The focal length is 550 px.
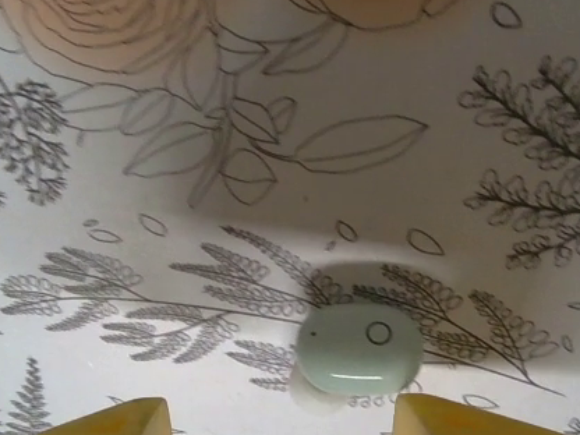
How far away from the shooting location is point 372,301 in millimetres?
99

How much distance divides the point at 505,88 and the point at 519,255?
0.028m

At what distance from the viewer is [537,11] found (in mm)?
74

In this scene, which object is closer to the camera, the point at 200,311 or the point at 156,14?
the point at 156,14

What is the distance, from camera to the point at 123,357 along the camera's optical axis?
4.49 inches

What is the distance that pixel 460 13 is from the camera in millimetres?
75

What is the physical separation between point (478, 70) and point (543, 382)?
0.060 m

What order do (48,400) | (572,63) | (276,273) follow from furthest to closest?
(48,400) > (276,273) > (572,63)

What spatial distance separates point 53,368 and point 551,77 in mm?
112

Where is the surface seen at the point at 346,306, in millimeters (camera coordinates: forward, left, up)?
(98, -10, -16)

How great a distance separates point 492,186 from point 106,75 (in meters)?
0.064

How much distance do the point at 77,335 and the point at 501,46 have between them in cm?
9.6

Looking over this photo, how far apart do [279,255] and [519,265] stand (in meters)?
0.041

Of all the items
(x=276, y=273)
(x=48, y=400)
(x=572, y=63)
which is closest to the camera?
(x=572, y=63)

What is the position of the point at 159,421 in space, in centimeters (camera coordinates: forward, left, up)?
(8.6, 2.1, -3.3)

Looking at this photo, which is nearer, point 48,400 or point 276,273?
point 276,273

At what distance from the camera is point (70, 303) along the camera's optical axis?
10.9cm

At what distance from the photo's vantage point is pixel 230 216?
0.312ft

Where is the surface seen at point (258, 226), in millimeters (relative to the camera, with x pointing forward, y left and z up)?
(95, 6, -2)

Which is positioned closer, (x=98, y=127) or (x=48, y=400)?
(x=98, y=127)

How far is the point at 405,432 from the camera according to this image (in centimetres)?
8.8

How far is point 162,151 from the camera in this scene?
91mm

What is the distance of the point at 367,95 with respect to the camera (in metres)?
0.082
